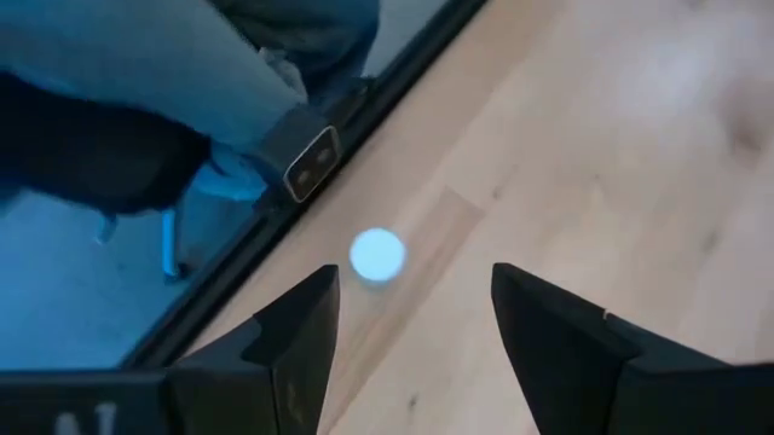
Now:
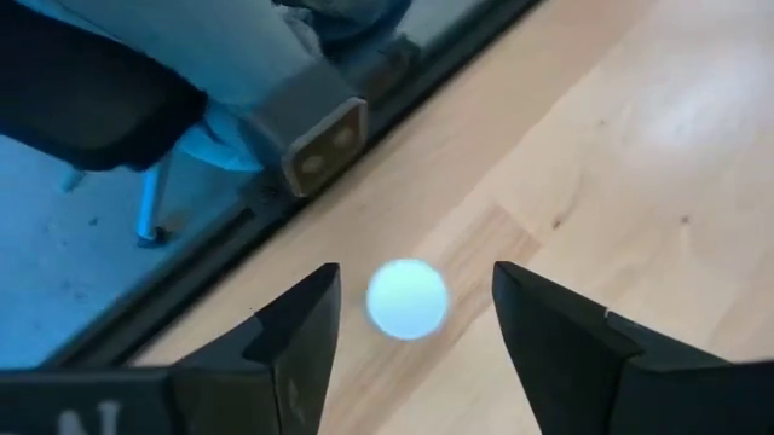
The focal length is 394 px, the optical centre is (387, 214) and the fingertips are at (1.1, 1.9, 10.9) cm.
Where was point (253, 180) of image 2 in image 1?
[262, 196]
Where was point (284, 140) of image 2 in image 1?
[281, 163]
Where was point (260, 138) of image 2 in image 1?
[265, 164]
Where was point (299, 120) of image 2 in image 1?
[290, 146]
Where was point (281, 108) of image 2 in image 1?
[274, 139]
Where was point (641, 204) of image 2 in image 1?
[560, 171]
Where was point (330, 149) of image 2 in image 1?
[315, 165]
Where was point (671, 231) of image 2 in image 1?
[586, 188]
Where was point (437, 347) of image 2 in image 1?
[408, 307]
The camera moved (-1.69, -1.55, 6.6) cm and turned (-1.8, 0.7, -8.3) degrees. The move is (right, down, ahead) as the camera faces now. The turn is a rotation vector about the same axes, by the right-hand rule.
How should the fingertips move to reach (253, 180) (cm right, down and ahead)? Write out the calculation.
Match in image 1: (262, 196)
Lens distortion: small
Corrected for the turn = (262, 196) rotated by (1.8, -0.7, 8.3) degrees = (261, 165)
Disparity in y = 165 - 180 = -15 px
Pixels from centre = 165 - 214 = -49 px
Depth = (focal length * move down - pixels from centre * move ahead) / disparity = (394 * (-1.55) - (-49) * 6.6) / (-15) = (-610.7 - (-323.4)) / (-15) = -287.3 / (-15) = 19.2 cm
Right of the camera = (x - centre x) * depth / focal length = (253 - 387) * 19.2 / 394 = -6.5 cm
Down from the camera = (y - centre y) * depth / focal length = (180 - 214) * 19.2 / 394 = -1.7 cm
From the fingertips = (right, down, depth) - fingertips = (-6.5, -1.7, 19.2) - (1.1, 1.9, 10.9) = (-7.6, -3.6, 8.3) cm
If I closed now, would that point be between the fingertips? no
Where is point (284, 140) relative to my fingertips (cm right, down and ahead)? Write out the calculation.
Match in image 1: (281, 163)
Lens distortion: small
Corrected for the turn = (281, 163) rotated by (1.8, -0.7, 8.3) degrees = (285, 135)
Disparity in y = 135 - 140 = -5 px, too small to triangulate
Estimated depth ≈ 14.6 cm
Right of the camera = (x - centre x) * depth / focal length = (284 - 387) * 14.6 / 394 = -3.8 cm
Down from the camera = (y - centre y) * depth / focal length = (140 - 214) * 14.6 / 394 = -2.7 cm
From the fingertips = (right, down, depth) - fingertips = (-3.8, -2.7, 14.6) - (1.1, 1.9, 10.9) = (-4.9, -4.6, 3.7) cm
If I closed now, would that point be between the fingertips? no
